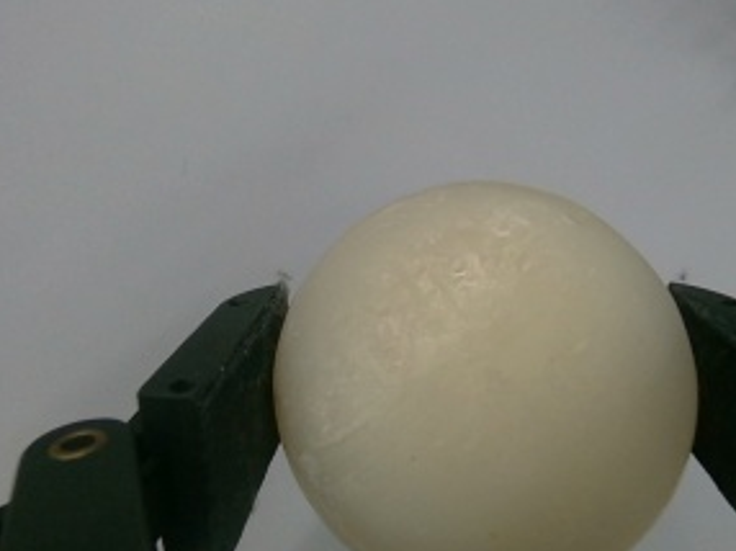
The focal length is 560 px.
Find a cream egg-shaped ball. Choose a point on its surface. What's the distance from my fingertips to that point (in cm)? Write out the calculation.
Where the fingertips would meet: at (464, 325), depth ~ 11.4 cm
Cream egg-shaped ball: at (487, 379), depth ~ 7.3 cm
Forward = object depth - fingertip depth = 7.3 - 11.4 = -4.1 cm
Right of the fingertips ~ 0.0 cm
Down from the fingertips ~ 0.4 cm
Straight-line distance = sqrt(forward**2 + right**2 + down**2) = sqrt((-4.1)**2 + 0.0**2 + 0.4**2) = 4.1 cm
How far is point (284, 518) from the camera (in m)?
0.17
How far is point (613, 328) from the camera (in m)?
0.08
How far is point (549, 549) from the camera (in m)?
0.07
